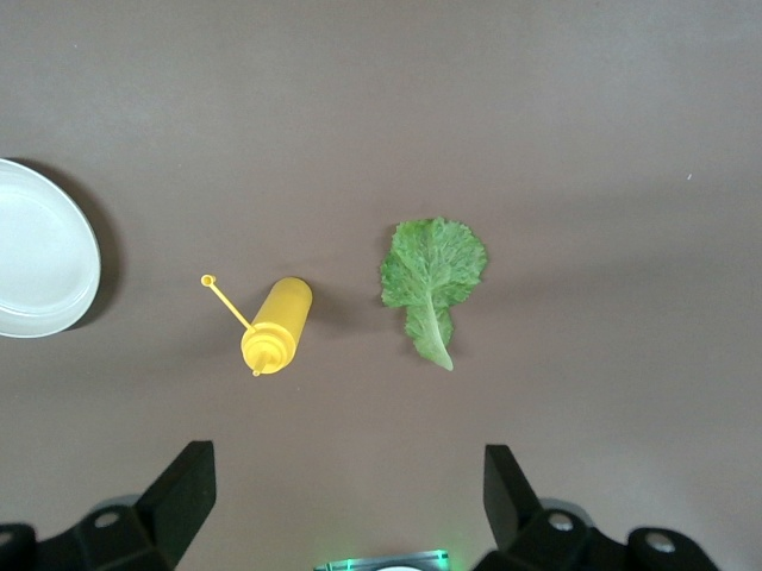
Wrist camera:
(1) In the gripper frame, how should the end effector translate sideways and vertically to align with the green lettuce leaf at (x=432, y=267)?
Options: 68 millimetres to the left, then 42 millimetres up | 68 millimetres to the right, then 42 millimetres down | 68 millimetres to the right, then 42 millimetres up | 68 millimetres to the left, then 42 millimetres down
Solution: 68 millimetres to the right, then 42 millimetres up
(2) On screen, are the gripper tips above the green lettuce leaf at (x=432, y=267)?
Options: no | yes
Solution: no
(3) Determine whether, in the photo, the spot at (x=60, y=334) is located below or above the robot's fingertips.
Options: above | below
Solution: above
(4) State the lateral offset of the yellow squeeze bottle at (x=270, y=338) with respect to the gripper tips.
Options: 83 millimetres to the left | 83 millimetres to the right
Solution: 83 millimetres to the left
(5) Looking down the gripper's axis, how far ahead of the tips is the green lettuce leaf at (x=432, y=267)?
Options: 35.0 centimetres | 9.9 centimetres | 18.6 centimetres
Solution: 35.0 centimetres
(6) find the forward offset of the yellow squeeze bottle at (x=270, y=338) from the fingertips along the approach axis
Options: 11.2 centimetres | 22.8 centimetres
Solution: 22.8 centimetres
